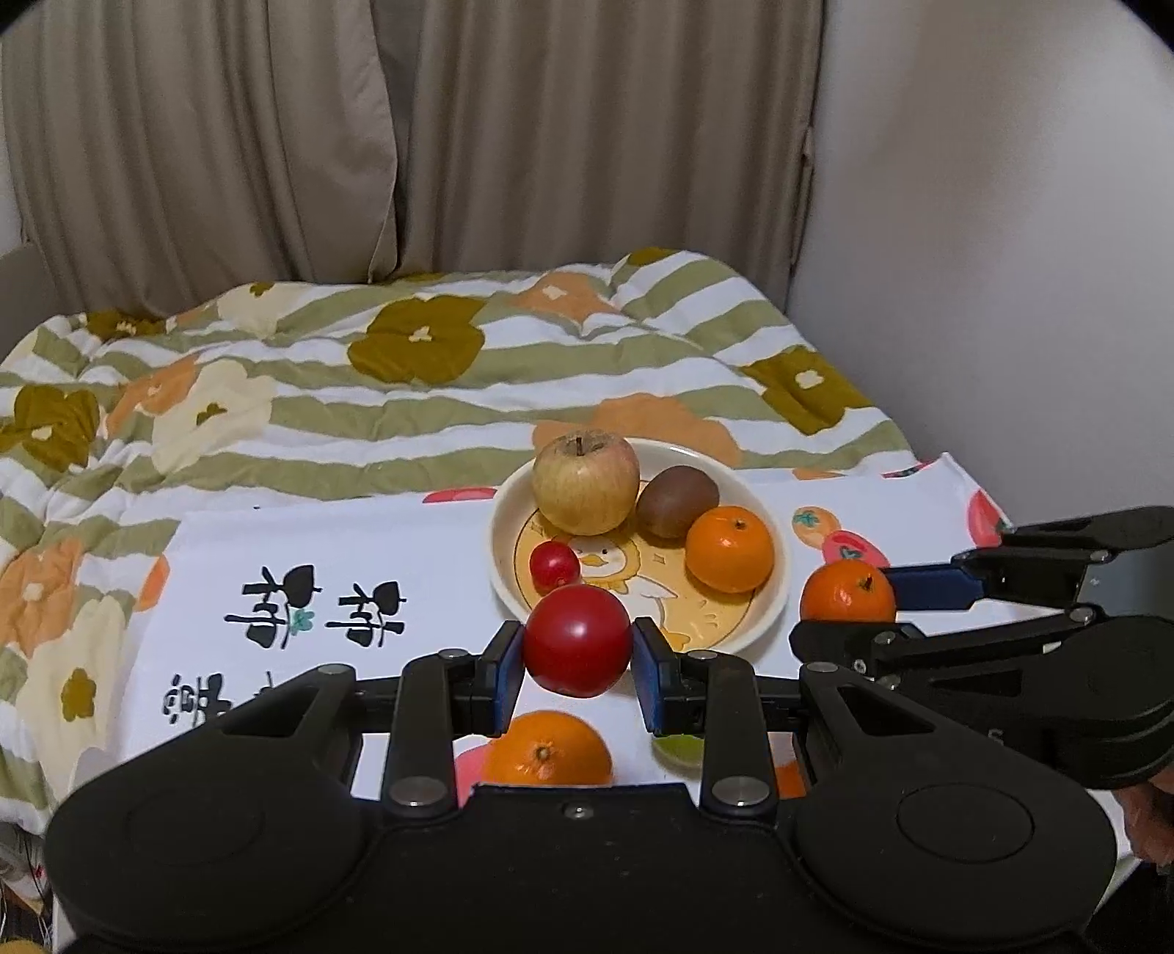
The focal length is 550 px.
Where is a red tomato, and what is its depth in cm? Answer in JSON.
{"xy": [577, 641], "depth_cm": 13.6}
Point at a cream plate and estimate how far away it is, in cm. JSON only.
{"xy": [507, 558], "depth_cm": 34.6}
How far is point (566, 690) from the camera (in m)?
0.14
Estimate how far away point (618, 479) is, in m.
0.35
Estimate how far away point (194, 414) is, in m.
0.77
